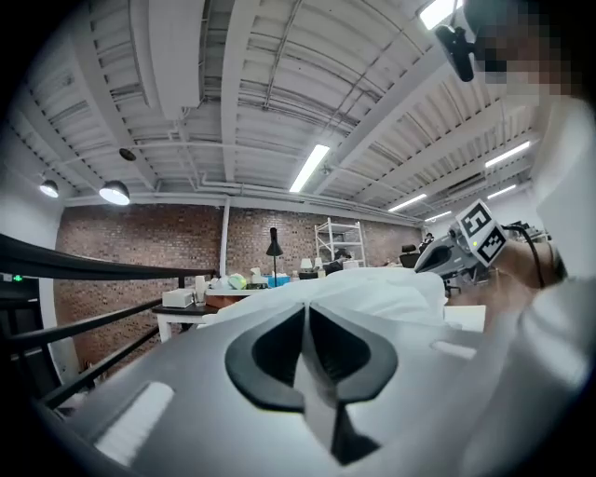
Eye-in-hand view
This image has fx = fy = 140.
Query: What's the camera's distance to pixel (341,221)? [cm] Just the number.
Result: 407
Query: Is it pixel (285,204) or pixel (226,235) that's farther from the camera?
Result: pixel (285,204)
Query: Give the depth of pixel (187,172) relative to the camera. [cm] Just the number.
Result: 205
